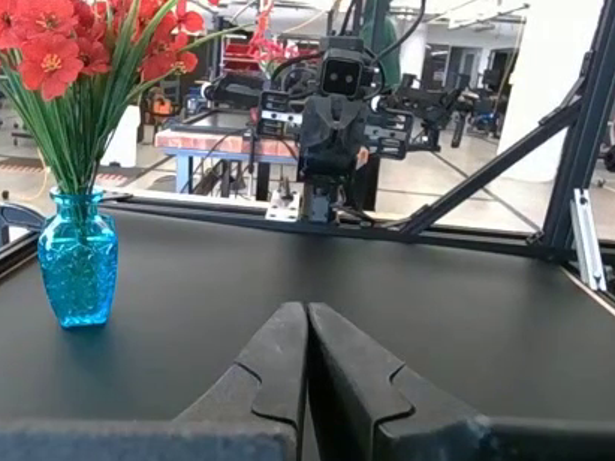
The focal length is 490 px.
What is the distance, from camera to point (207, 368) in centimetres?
40.6

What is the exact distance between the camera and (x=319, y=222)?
0.770m

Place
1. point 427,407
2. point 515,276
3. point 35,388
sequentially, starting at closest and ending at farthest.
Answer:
point 427,407 < point 35,388 < point 515,276

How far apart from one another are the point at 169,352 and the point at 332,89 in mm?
363

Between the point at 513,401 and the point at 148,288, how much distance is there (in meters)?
0.379

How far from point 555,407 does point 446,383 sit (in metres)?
0.085

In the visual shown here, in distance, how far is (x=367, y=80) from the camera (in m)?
0.596

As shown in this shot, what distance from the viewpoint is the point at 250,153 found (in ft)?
5.662

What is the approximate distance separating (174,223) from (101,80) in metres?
0.401

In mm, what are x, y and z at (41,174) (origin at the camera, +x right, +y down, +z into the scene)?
(-2504, -530, 4358)

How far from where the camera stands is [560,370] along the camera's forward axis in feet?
1.522

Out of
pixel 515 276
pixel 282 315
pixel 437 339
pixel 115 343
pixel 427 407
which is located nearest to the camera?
pixel 427 407

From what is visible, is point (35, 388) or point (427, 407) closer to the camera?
point (427, 407)

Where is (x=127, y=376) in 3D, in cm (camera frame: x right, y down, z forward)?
(-14.7, 12.0, 38.3)

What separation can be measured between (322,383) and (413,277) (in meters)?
0.571

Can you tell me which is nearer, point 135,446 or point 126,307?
point 135,446

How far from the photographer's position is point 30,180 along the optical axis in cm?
416.6

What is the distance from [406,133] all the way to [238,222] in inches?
12.09

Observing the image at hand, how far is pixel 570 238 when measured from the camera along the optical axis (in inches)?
30.04

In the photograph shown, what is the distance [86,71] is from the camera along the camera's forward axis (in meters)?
0.350

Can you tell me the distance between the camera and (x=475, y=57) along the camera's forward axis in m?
4.185

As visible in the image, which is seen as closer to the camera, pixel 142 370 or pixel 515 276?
pixel 142 370

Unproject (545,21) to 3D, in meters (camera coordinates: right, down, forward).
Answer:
(1.815, -1.600, 3.908)
